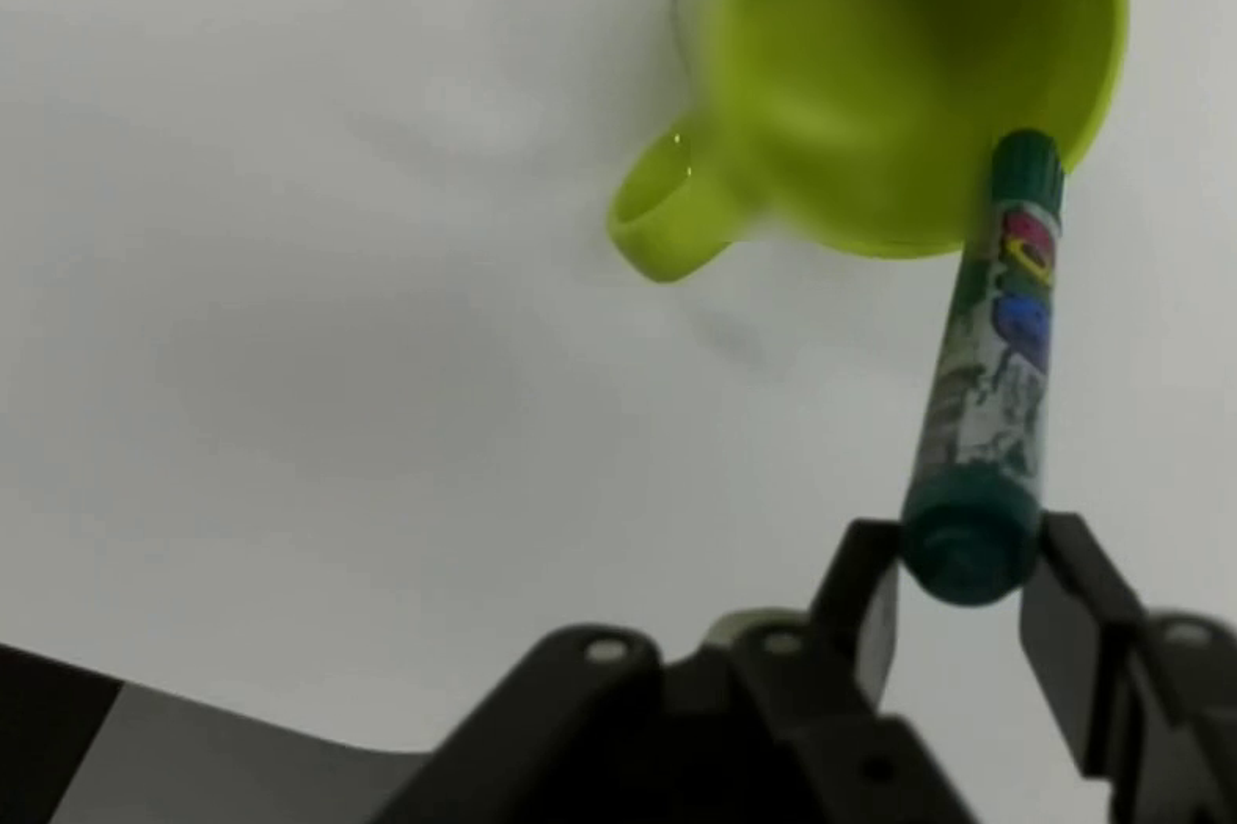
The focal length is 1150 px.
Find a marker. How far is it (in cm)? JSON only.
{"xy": [974, 487], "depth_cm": 15.4}
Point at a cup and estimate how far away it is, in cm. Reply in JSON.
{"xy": [897, 13], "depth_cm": 30.4}
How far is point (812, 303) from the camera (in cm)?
35.3
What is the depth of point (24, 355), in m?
0.324
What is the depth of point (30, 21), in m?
0.287
